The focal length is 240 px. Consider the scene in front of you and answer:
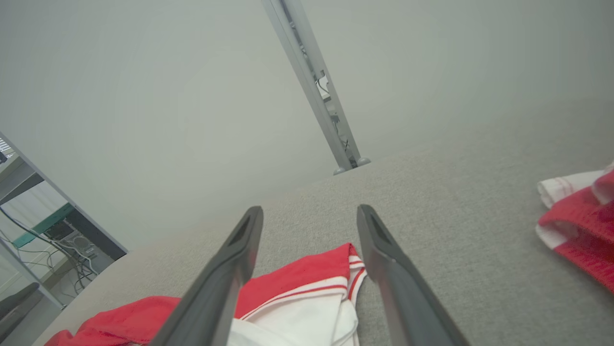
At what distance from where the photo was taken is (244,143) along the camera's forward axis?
0.70m

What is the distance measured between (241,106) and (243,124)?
0.05 metres

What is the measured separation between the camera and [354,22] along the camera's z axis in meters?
0.52

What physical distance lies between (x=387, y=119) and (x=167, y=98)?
0.61 meters

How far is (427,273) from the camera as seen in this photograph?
0.18 metres

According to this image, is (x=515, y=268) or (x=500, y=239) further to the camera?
(x=500, y=239)

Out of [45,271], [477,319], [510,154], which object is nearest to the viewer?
[477,319]

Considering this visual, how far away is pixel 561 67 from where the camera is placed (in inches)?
19.97

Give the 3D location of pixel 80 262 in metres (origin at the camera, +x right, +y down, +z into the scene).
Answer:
(-1.347, 0.414, 1.358)

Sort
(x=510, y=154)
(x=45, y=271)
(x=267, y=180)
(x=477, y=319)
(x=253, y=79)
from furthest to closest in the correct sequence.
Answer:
(x=45, y=271)
(x=267, y=180)
(x=253, y=79)
(x=510, y=154)
(x=477, y=319)

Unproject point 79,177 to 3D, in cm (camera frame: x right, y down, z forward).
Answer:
(-81.2, -5.7, 81.9)

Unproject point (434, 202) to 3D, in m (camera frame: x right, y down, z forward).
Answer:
(0.134, 0.010, 0.246)

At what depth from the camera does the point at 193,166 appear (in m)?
0.76

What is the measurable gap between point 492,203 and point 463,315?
115 millimetres

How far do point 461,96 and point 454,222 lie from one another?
0.51m

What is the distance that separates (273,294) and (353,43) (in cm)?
56.7

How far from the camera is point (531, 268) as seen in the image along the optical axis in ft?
0.51

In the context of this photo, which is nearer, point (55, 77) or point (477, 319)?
point (477, 319)

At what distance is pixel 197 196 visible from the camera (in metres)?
0.82

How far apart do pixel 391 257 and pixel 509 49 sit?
0.70 meters

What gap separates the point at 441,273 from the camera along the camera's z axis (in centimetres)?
18.1

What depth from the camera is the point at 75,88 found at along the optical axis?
0.65 m

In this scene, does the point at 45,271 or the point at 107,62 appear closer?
the point at 107,62
